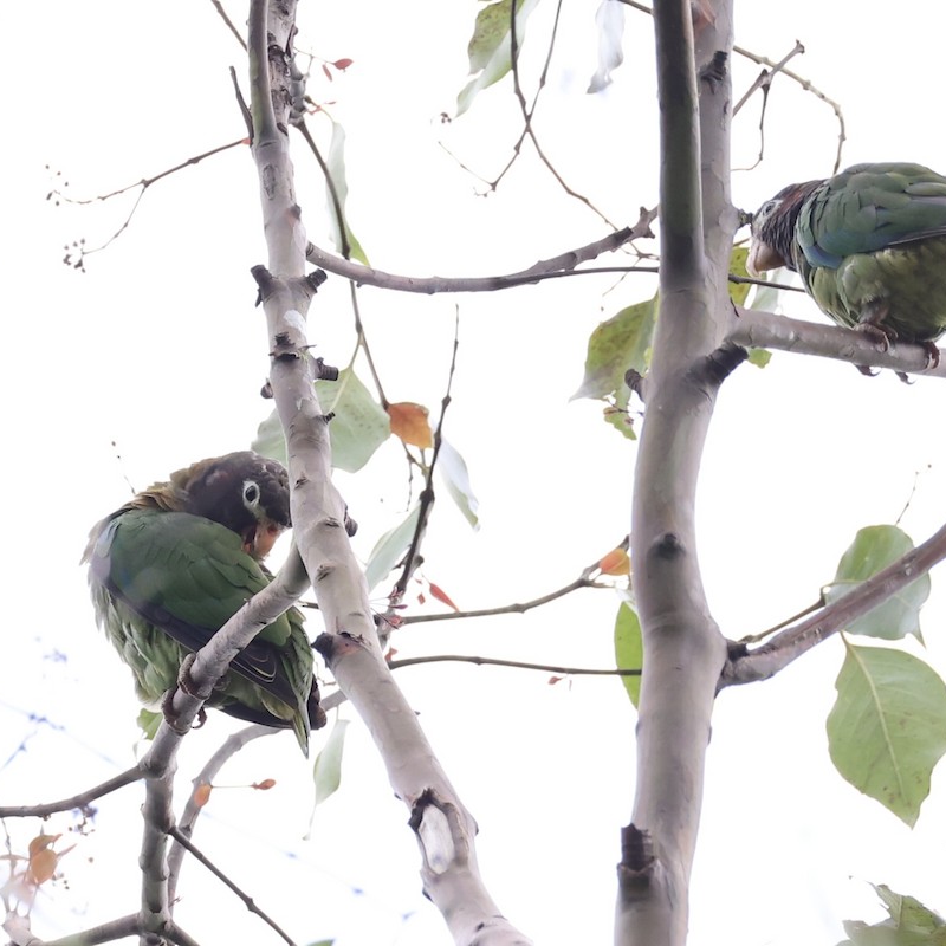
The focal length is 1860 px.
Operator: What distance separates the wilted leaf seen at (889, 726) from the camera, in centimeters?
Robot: 119.9 cm.
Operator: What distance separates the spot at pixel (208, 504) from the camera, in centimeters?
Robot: 170.5 cm.
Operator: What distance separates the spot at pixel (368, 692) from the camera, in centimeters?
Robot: 99.3 cm.
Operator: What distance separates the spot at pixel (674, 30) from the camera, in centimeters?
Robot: 95.4 cm.
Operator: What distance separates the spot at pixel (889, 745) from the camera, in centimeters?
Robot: 119.8 cm.
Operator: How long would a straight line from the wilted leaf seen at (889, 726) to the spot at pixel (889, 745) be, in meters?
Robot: 0.012 m.
